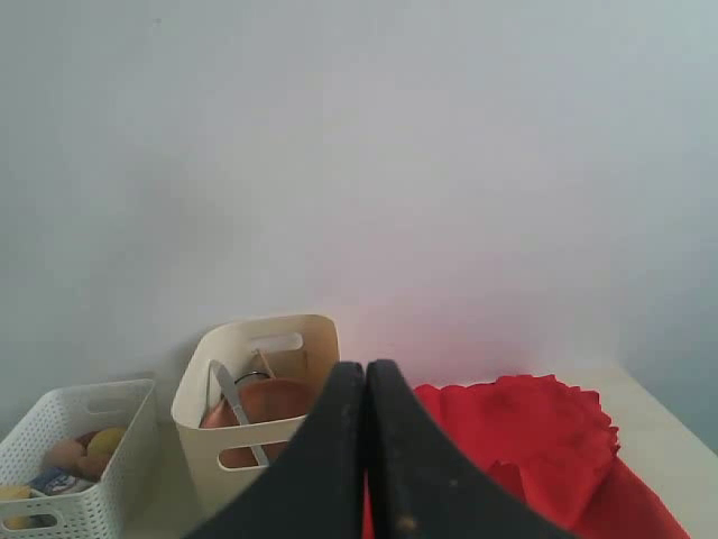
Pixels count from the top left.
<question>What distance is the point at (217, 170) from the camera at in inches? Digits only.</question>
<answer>26.9</answer>
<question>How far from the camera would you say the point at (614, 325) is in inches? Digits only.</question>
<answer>31.1</answer>
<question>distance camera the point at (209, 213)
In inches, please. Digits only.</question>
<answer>27.6</answer>
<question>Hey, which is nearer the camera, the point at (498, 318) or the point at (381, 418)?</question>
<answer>point at (381, 418)</answer>
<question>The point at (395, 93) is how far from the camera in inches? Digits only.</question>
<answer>26.0</answer>
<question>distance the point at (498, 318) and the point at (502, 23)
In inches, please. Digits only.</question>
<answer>15.1</answer>
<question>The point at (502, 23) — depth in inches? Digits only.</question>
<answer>25.1</answer>
